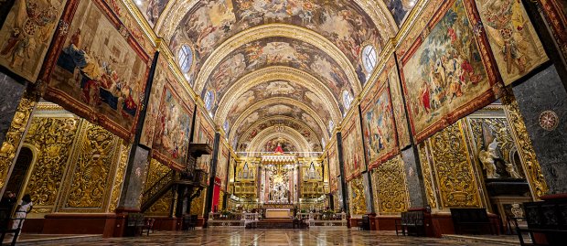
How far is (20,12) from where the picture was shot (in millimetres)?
4922

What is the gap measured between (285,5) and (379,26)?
559 centimetres

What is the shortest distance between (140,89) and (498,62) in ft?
35.6

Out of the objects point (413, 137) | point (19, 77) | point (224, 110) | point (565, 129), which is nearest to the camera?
point (565, 129)

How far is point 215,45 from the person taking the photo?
15.3 m

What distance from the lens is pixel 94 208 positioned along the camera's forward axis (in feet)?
26.5

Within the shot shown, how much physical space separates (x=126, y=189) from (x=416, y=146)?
33.7 ft

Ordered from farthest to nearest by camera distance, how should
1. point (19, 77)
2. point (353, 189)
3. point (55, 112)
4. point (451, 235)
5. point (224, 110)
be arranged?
point (224, 110), point (353, 189), point (55, 112), point (451, 235), point (19, 77)

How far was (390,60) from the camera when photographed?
1119 centimetres

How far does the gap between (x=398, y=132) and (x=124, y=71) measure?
34.7 feet

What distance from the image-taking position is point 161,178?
12734mm

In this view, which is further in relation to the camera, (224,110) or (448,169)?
(224,110)

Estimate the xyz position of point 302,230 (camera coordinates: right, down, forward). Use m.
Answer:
(0.98, 5.62, 13.12)

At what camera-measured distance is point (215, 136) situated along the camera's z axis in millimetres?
20188

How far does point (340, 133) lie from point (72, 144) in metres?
16.4

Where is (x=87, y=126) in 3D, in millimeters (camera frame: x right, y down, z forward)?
(-7838, 146, 10070)

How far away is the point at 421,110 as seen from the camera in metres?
8.91

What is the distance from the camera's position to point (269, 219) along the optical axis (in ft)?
65.5

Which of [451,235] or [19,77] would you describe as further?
[451,235]

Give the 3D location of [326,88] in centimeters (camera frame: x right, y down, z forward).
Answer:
(350, -280, 2031)

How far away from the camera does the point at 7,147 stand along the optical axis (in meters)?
4.91

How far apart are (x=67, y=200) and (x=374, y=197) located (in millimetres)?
12988

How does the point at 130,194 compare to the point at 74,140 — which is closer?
the point at 130,194
